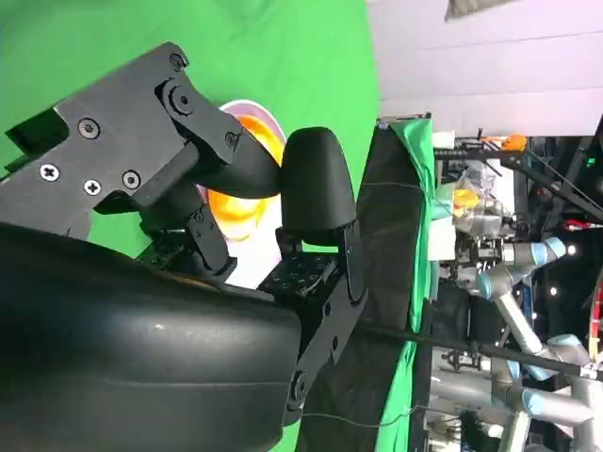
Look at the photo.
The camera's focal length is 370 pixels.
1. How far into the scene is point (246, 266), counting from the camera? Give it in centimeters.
37.3 centimeters
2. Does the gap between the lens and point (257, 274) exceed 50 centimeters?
nope
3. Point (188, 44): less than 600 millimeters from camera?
yep
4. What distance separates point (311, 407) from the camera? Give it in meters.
0.892 meters
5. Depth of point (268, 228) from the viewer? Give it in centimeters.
40.6 centimeters
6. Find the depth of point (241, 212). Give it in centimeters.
35.1 centimeters
